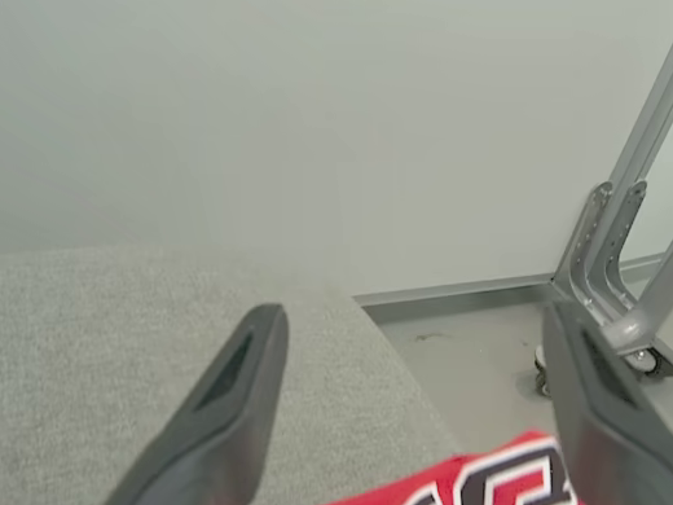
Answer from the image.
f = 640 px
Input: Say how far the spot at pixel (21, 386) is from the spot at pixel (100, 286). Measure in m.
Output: 0.070 meters
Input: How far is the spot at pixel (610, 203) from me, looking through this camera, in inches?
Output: 33.0 inches
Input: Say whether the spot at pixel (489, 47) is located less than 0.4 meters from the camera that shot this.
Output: Nope
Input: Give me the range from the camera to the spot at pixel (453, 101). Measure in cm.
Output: 67.3 centimeters
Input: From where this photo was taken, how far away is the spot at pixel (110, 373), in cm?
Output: 26.3 centimeters
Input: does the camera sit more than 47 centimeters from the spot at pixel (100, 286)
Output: Nope
